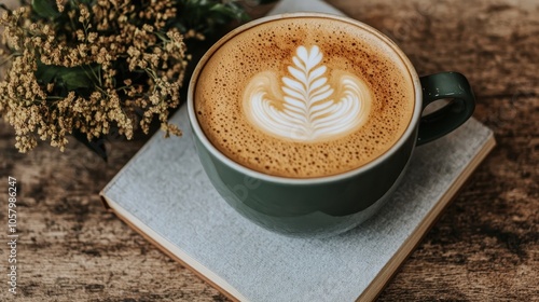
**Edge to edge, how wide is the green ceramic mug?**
10.4 cm.

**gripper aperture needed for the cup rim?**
10.8 cm.

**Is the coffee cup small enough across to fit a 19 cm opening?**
Yep.

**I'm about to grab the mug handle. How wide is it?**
2.5 cm.

